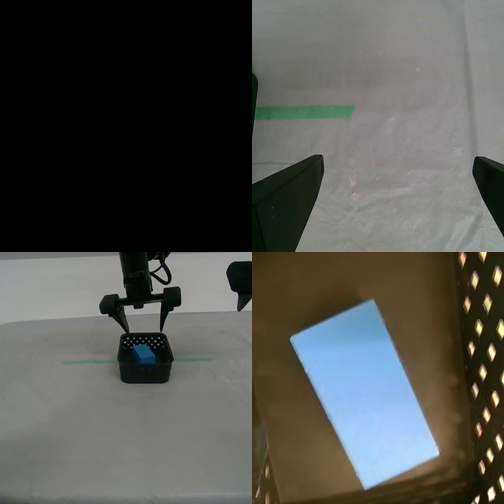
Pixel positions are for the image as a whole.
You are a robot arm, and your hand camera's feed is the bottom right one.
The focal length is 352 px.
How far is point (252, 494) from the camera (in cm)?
9.5
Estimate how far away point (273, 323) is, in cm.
18.9
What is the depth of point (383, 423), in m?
0.162
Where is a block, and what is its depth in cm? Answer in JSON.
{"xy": [364, 393], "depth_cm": 15.8}
